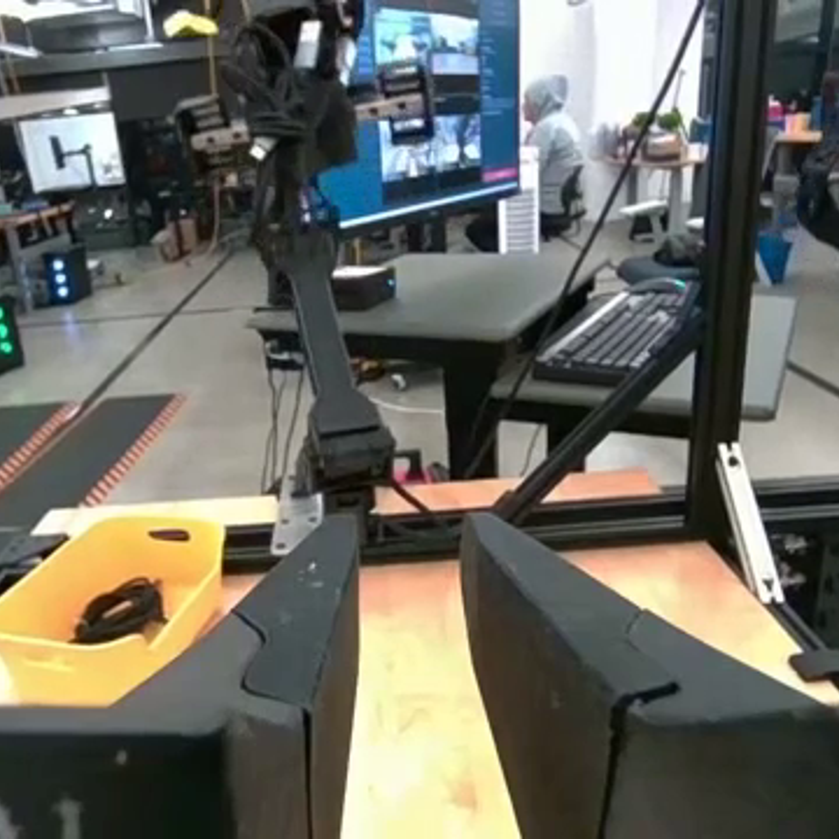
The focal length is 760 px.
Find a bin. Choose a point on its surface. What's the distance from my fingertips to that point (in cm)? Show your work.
Where the fingertips would meet: at (406, 558), depth ≈ 11.0 cm
Bin: at (71, 665), depth ≈ 56.5 cm
Forward = object depth − fingertip depth = 56.5 − 11.0 = 45.5 cm
Right of the fingertips ≈ -21.0 cm
Down from the fingertips ≈ 16.1 cm
Distance = √(forward² + right² + down²) = √(45.5² + (-21.0)² + 16.1²) = 52.6 cm
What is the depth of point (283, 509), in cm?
84.0
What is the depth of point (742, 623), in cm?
62.5
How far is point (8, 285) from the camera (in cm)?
546.0
